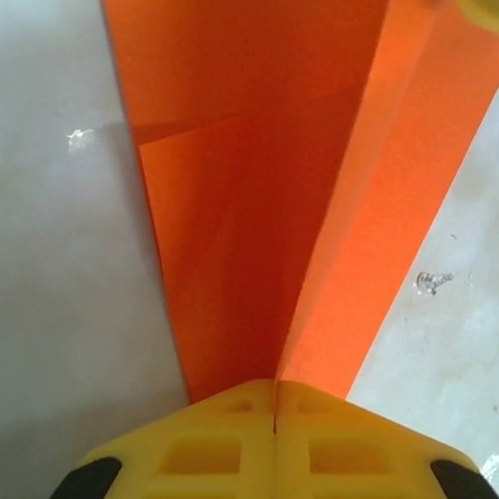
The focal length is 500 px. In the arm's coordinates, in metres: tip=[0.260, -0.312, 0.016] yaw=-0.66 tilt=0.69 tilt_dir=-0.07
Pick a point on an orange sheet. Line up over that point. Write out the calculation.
Orange sheet: at (271, 36)
Going straight down, the gripper lands at: (268, 400)
Offset right in the picture ~ -0.001 m
Offset up in the picture ~ 0.068 m
Picture right, in the arm's axes = (cos(yaw), sin(yaw)) = (cos(-0.66), sin(-0.66)) = (0.790, -0.613)
Picture up, in the arm's axes = (-sin(yaw), cos(yaw)) = (0.613, 0.790)
Move = offset right * picture right + offset up * picture up = -0.001 * (0.790, -0.613) + 0.068 * (0.613, 0.790) = (0.041, 0.054) m
Target = tip + move = (0.260, -0.312) + (0.041, 0.054) = (0.301, -0.258) m
Length of the move = sqrt(0.041**2 + 0.054**2) = 0.068 m
Lined up before moving (within 0.02 m)? 0.068 >= 0.02, so no
